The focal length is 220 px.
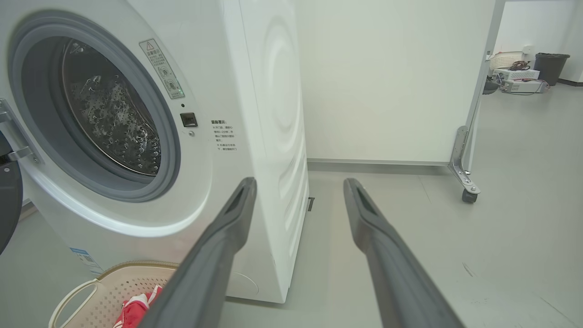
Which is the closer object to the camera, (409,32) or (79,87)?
(79,87)

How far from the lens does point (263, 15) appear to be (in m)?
0.360

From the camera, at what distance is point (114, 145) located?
0.538m

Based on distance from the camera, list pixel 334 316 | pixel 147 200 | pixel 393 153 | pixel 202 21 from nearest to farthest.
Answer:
pixel 202 21
pixel 147 200
pixel 334 316
pixel 393 153

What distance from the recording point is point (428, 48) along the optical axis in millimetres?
743

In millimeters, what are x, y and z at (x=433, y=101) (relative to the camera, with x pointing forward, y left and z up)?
(826, -542, 294)

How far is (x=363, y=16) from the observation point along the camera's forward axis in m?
0.736

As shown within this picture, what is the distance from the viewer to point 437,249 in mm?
662

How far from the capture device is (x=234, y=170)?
1.141 feet

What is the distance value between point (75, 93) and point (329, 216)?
0.785 meters

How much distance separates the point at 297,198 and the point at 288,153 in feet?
0.604

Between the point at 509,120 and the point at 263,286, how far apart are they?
197.3 cm

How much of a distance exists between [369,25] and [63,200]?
1.005m

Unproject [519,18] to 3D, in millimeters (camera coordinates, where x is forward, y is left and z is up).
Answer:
(2233, -2504, 1750)

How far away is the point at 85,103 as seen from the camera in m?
0.473

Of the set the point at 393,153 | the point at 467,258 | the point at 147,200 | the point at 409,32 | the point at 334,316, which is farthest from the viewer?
the point at 393,153

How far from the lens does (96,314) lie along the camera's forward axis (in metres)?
0.490

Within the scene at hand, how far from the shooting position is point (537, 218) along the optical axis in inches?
27.84

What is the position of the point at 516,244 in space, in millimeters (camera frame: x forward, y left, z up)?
(637, -685, -197)

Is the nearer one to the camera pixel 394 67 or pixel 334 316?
pixel 334 316

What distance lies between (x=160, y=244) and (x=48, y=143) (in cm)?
30.0

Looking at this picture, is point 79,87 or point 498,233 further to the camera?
point 498,233

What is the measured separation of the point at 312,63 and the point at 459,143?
671 mm
